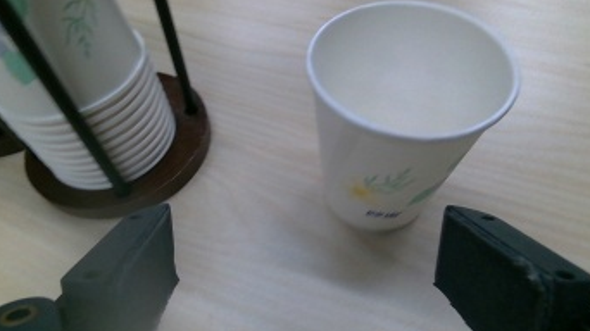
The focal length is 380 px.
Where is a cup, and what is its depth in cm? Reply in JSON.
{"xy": [413, 73], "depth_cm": 16.4}
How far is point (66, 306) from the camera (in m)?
0.07
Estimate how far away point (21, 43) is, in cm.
12.0
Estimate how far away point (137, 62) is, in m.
0.17
